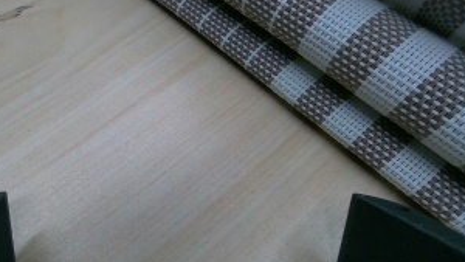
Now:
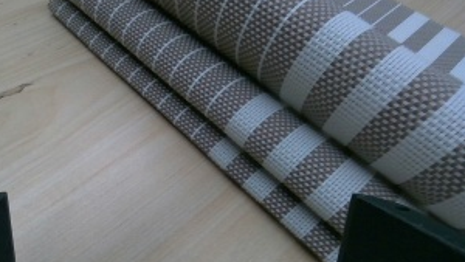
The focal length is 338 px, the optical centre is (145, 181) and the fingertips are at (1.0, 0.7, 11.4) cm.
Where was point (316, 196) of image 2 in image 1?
[445, 130]
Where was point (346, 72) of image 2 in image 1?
out of view
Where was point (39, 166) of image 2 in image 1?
[44, 106]
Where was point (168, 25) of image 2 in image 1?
out of view
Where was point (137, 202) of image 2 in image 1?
[177, 148]
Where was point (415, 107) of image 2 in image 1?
out of view
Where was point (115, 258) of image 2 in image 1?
[151, 223]
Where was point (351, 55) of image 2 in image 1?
out of view
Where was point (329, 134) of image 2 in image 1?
out of view
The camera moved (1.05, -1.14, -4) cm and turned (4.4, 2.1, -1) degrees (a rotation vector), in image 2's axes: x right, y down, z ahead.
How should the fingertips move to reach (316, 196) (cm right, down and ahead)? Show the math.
Same point in image 1: (445, 130)
Lens distortion: small
With the camera's turn undone = (445, 130) rotated by (-4.4, -2.1, 1) degrees = (422, 162)
Shift in x = 422 − 316 = 106 px
Pixels from centre = 422 − 145 = 277 px
Depth = (focal length × move right − pixels from centre × move ahead) / shift = (338 × 1.05 − 277 × (-4)) / 106 = (354.9 − (-1108)) / 106 = 1462.9 / 106 = 13.8 cm
Right of the camera = (x − centre x) × depth / focal length = (316 − 145) × 13.8 / 338 = 7.0 cm
Down from the camera = (y − centre y) × depth / focal length = (196 − 181) × 13.8 / 338 = 0.6 cm
From the fingertips = (right, down, depth) − fingertips = (7.0, 0.6, 13.8) − (1.0, 0.7, 11.4) = (6.0, -0.1, 2.4) cm
If I closed now, would that point be between the fingertips? no
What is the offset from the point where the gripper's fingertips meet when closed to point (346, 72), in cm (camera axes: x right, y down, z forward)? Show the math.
Same point in image 1: out of view, so can't triangulate
Estimated depth ≈ 12.2 cm
Right of the camera = (x − centre x) × depth / focal length = (346 − 145) × 12.2 / 338 = 7.3 cm
Down from the camera = (y − centre y) × depth / focal length = (72 − 181) × 12.2 / 338 = -3.9 cm
From the fingertips = (right, down, depth) − fingertips = (7.3, -3.9, 12.2) − (1.0, 0.7, 11.4) = (6.3, -4.6, 0.8) cm
If I closed now, would that point be between the fingertips? no
